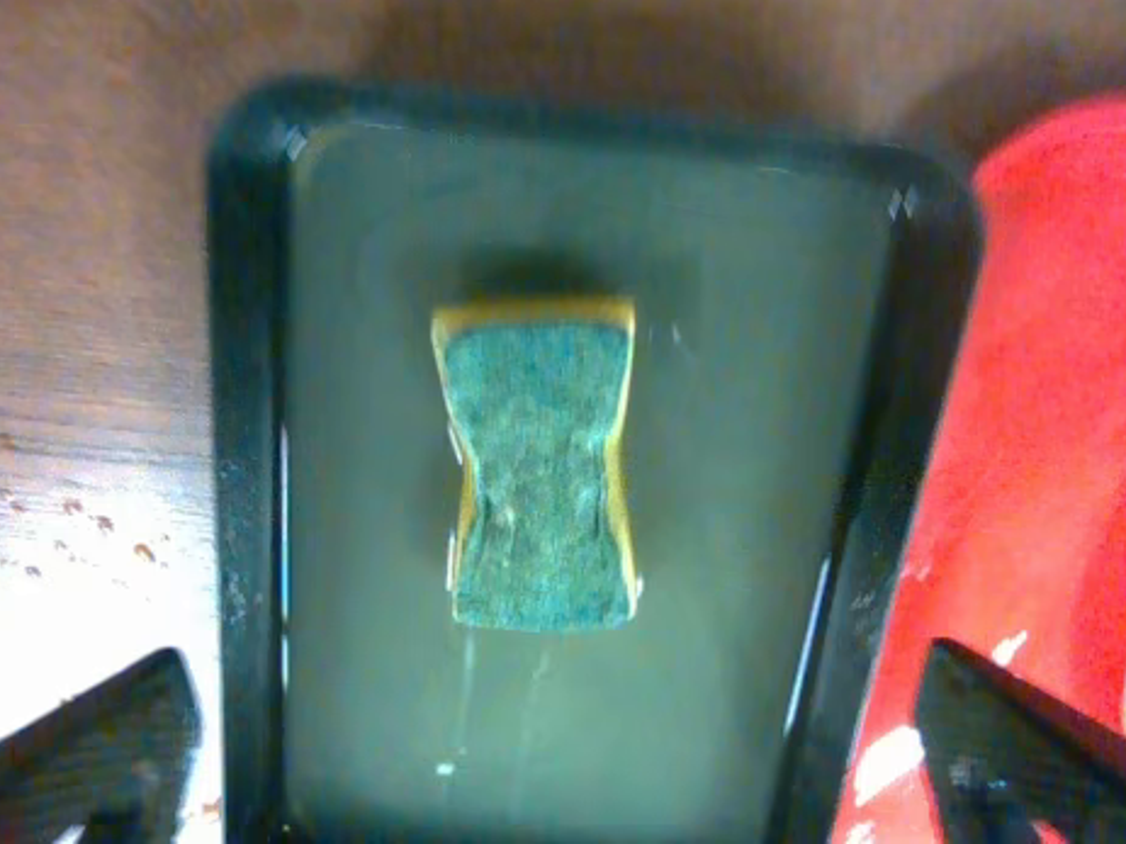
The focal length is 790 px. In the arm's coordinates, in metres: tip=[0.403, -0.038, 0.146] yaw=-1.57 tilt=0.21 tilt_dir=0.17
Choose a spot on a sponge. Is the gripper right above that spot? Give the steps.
Sponge: pixel (536, 356)
Where the gripper would land: (575, 420)
Gap right in the picture ≈ -0.011 m
Gap up in the picture ≈ 0.017 m
Picture right, in the arm's axes = (cos(yaw), sin(yaw)) = (cos(-1.57), sin(-1.57)) = (0.001, -1.000)
Picture up, in the arm's axes = (-sin(yaw), cos(yaw)) = (1.000, 0.001)
Move = gap right × picture right + gap up × picture up = -0.011 × (0.001, -1.000) + 0.017 × (1.000, 0.001) = (0.017, 0.011) m
Target = tip + move = (0.403, -0.038) + (0.017, 0.011) = (0.420, -0.027) m
Length of the move = √(0.017² + 0.011²) = 0.02025 m
Lined up (within 0.02 m)? 0.02025 ≥ 0.02, so no
